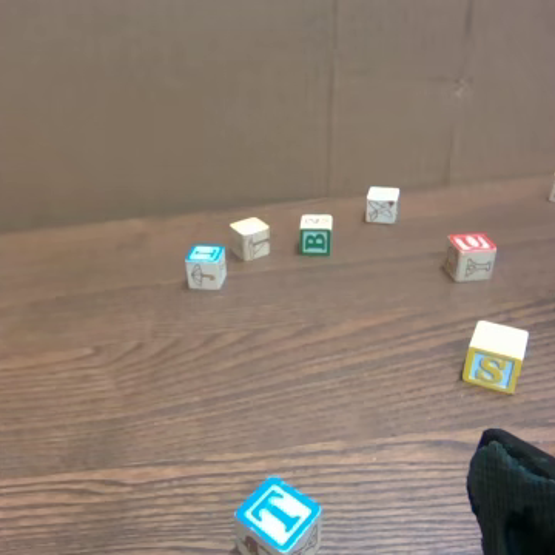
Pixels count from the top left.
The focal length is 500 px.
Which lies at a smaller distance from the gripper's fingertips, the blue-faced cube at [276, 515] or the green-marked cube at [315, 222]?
the blue-faced cube
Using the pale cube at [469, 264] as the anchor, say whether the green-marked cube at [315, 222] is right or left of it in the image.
left
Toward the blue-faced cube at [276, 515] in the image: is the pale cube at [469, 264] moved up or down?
down
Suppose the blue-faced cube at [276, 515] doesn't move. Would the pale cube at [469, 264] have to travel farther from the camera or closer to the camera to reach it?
closer
